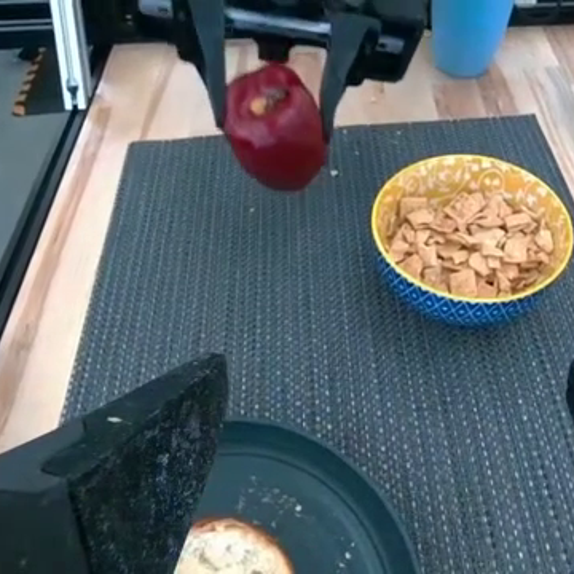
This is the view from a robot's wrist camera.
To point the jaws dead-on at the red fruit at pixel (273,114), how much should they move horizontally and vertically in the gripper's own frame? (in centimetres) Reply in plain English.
The alignment correction needed for the red fruit at pixel (273,114) in the end effector's frame is 5.8 centimetres to the left and 4.7 centimetres up.
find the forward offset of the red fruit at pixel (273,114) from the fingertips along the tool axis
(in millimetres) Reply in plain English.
Along the tool axis, the red fruit at pixel (273,114) sits beyond the tool tip by 219 millimetres.
